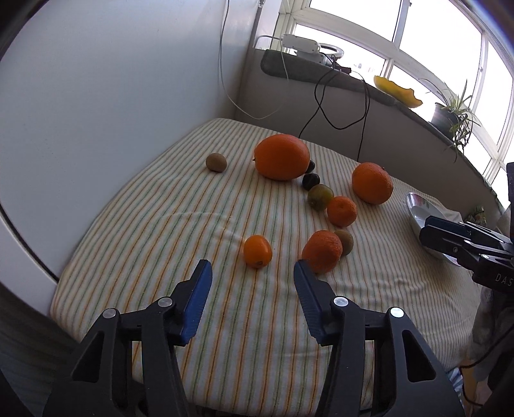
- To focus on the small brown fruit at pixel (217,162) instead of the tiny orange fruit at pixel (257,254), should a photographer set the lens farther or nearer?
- Farther.
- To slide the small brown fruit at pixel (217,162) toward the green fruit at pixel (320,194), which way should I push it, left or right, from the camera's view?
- Right.
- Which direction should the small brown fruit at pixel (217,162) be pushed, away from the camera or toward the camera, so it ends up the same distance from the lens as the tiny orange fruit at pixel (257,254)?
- Toward the camera.
